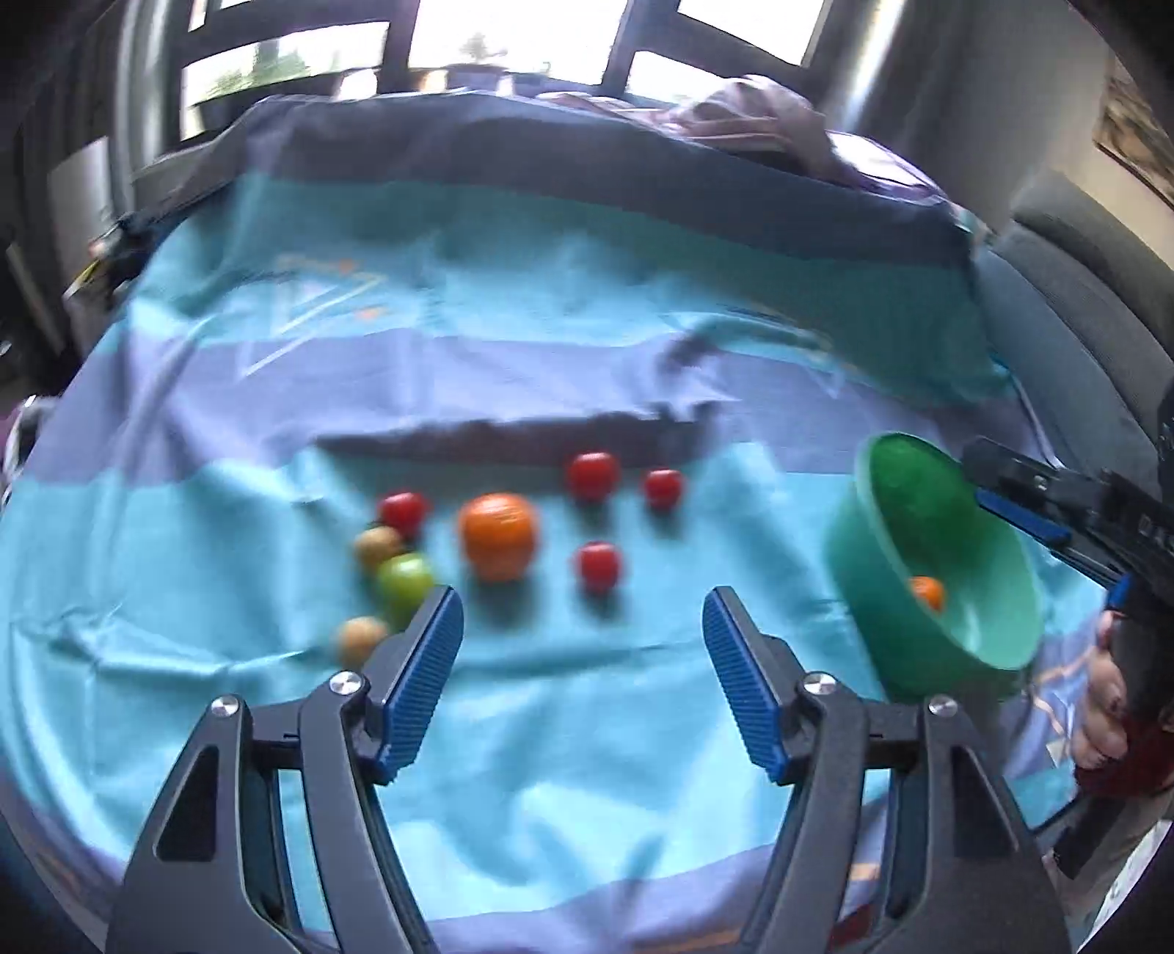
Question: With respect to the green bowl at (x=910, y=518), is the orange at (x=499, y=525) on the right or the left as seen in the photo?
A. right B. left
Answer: B

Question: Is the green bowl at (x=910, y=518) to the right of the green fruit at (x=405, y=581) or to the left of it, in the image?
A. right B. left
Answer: A

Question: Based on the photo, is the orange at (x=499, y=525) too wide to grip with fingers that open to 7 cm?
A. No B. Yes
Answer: A

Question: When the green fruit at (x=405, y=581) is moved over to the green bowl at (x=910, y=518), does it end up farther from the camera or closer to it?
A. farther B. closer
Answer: A

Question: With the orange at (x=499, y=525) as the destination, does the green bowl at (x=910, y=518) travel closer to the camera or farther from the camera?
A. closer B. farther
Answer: A

